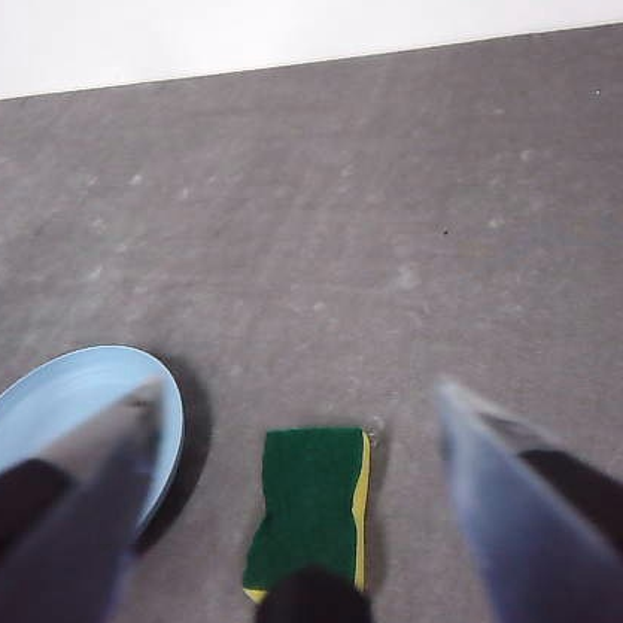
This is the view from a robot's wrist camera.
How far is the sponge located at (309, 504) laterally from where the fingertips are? 0.5 cm to the right
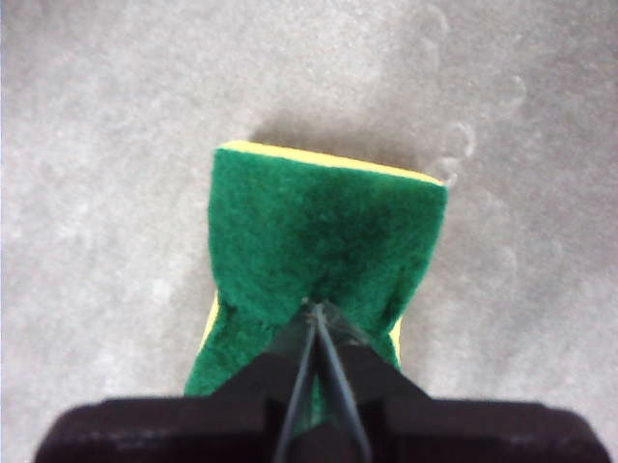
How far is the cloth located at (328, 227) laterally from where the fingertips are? 0.4 cm to the right
